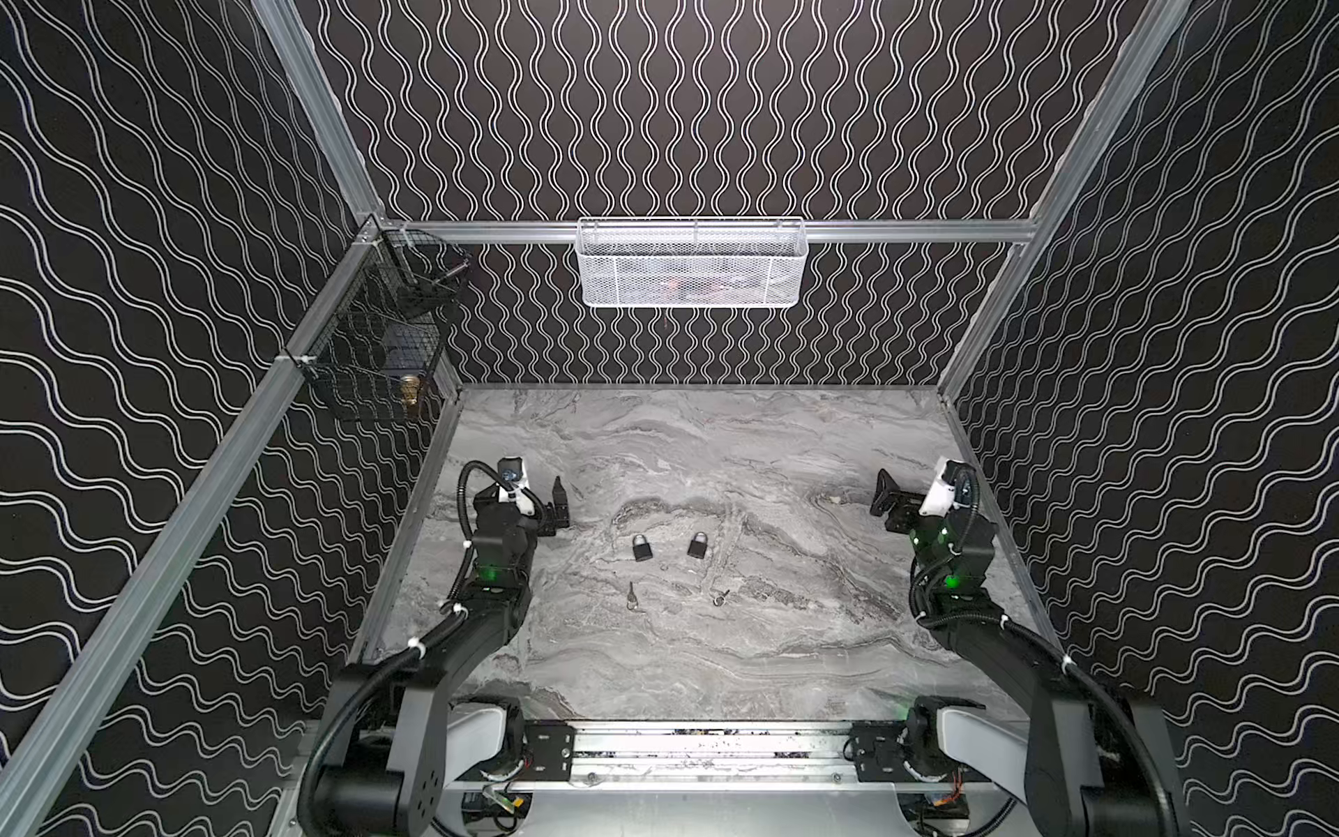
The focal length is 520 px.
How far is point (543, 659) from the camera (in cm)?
84.8
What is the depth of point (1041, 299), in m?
0.951
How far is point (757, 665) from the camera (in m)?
0.840
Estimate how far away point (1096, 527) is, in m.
0.808
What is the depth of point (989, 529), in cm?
65.6
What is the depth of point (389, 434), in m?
1.005
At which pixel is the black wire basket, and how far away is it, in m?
(381, 342), 0.920 m
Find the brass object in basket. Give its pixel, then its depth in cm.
(410, 383), 82.0 cm
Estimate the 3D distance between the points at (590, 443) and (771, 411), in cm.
41.4
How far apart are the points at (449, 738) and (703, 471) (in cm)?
66.8
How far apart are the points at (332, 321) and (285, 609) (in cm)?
42.0
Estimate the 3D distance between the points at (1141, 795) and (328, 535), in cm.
101.0
